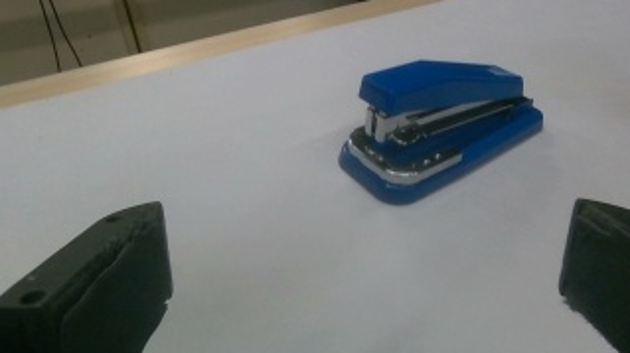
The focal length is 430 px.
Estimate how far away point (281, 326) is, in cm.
17.3
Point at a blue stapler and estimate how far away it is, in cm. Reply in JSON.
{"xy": [451, 113], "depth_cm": 24.1}
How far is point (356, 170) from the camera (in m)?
0.237
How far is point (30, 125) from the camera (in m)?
0.290
